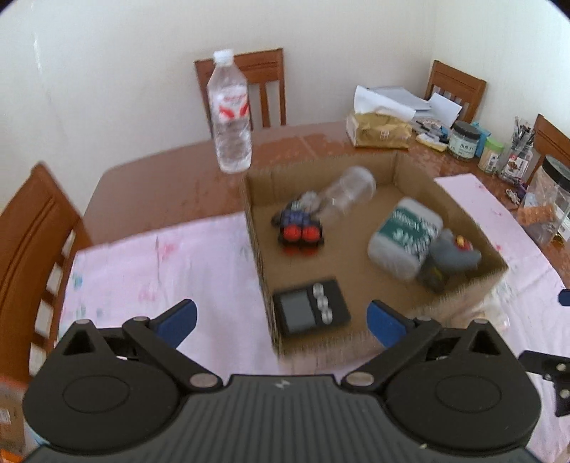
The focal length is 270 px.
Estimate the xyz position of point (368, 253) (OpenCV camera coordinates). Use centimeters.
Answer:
(10.0, 1.7, 29.3)

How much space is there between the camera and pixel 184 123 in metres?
1.107

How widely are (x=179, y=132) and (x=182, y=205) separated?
90.6cm

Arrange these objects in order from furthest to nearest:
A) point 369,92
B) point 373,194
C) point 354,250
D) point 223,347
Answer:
point 369,92
point 373,194
point 354,250
point 223,347

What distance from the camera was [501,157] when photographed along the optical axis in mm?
426

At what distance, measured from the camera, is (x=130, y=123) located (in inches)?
39.63

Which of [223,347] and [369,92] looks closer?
[223,347]

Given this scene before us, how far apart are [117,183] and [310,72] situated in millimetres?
1037

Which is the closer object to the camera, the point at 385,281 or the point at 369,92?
the point at 385,281

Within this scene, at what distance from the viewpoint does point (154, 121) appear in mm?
1045

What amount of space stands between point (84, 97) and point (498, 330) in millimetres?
1514

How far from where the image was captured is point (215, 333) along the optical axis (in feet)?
0.846

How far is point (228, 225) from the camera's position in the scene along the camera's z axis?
367 mm

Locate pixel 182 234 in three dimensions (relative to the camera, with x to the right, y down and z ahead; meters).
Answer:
(-0.140, -0.006, 0.358)

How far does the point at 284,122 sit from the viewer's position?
117.0 centimetres

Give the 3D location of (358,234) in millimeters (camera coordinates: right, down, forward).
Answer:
(100, -6, 336)

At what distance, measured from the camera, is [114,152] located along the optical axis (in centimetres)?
107.0

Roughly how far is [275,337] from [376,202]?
276mm

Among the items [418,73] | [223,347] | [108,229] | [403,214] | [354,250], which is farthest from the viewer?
[418,73]

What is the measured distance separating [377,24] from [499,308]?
1.379 meters

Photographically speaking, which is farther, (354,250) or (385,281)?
(354,250)

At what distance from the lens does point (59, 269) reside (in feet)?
1.201

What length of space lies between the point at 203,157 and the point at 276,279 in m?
0.353
